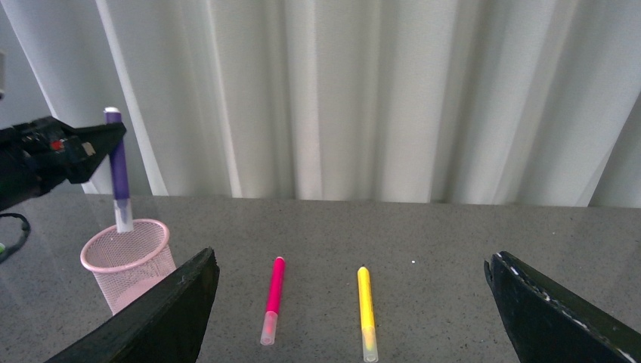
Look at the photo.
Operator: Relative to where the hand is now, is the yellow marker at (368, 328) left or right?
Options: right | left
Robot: right
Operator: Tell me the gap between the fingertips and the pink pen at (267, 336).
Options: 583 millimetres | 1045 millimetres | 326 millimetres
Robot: 326 millimetres
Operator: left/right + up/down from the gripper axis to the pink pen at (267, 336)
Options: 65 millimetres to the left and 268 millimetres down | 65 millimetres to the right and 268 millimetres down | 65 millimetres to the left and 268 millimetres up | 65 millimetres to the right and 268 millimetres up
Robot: 65 millimetres to the left and 268 millimetres down
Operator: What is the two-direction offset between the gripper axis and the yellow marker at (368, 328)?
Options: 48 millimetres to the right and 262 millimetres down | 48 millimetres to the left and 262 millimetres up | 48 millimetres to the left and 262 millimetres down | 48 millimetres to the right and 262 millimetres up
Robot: 48 millimetres to the right and 262 millimetres down
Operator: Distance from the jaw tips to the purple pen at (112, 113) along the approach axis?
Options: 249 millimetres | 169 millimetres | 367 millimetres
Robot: 249 millimetres
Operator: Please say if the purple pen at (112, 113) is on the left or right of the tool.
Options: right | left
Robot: left
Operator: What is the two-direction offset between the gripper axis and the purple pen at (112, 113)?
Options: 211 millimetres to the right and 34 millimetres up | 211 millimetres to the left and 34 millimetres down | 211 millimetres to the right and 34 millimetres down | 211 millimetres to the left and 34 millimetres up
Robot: 211 millimetres to the left and 34 millimetres down
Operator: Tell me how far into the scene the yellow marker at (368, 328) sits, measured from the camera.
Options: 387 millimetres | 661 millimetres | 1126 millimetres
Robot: 387 millimetres
